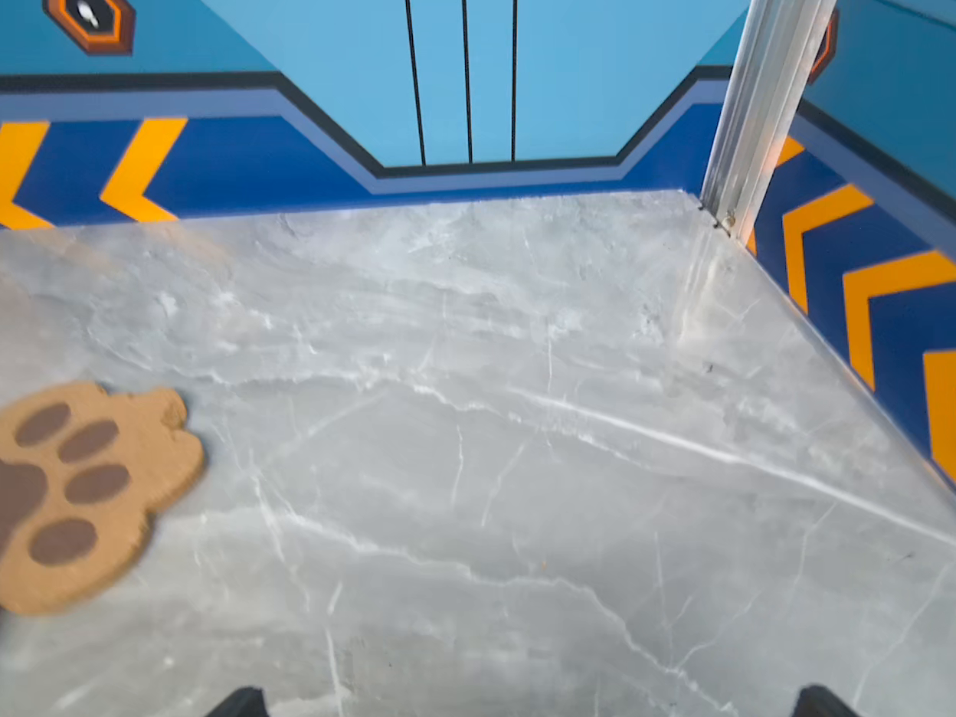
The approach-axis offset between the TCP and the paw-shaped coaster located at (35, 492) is 5 in.
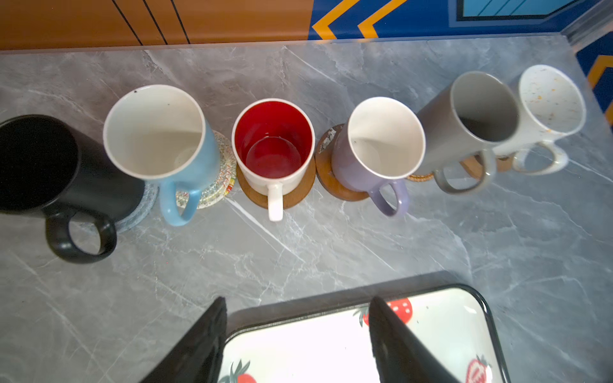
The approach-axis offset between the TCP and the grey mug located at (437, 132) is 7 in.
